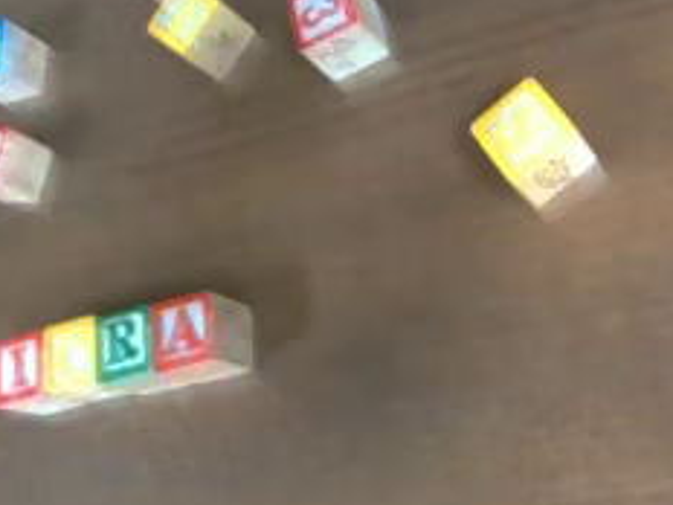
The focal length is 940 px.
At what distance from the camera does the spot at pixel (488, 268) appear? The spot at pixel (488, 268) appears at a camera distance of 368 millimeters.
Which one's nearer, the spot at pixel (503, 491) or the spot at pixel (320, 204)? Of the spot at pixel (320, 204) and the spot at pixel (503, 491), the one nearer the lens is the spot at pixel (503, 491).
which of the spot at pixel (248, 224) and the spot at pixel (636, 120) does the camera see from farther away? In terms of distance to the camera, between the spot at pixel (248, 224) and the spot at pixel (636, 120) the larger belongs to the spot at pixel (248, 224).
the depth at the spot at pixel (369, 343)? The depth of the spot at pixel (369, 343) is 385 millimeters.
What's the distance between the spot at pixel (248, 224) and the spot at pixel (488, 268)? The segment joining the spot at pixel (248, 224) and the spot at pixel (488, 268) has a length of 120 millimeters.
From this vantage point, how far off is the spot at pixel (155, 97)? By my estimate, the spot at pixel (155, 97) is 482 millimeters from the camera.
